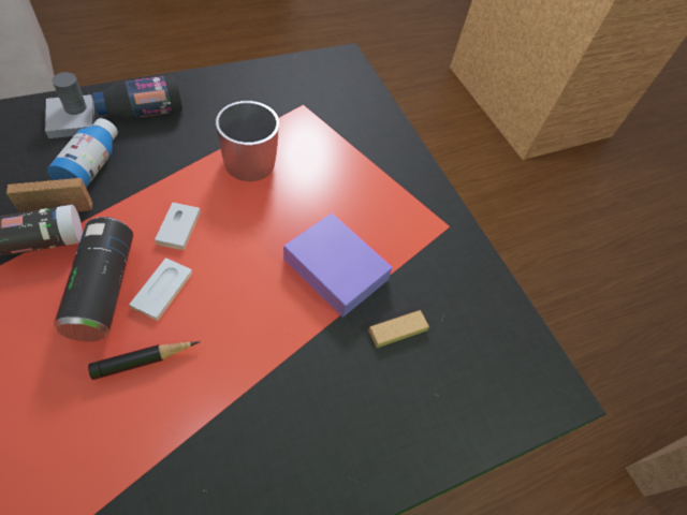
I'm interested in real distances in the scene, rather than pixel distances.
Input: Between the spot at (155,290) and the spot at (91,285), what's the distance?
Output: 7.3cm.
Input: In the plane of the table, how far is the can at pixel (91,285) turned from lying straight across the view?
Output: 89 deg.
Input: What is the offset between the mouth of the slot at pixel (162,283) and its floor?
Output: 0.3cm.
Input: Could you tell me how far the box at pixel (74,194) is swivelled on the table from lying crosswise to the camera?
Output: 14 deg.
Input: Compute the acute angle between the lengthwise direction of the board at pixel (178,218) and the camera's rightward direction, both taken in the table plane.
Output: 80 deg.
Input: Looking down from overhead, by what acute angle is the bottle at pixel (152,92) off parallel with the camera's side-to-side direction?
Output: 20 deg.
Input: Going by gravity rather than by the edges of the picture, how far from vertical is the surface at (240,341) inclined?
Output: 90 deg.
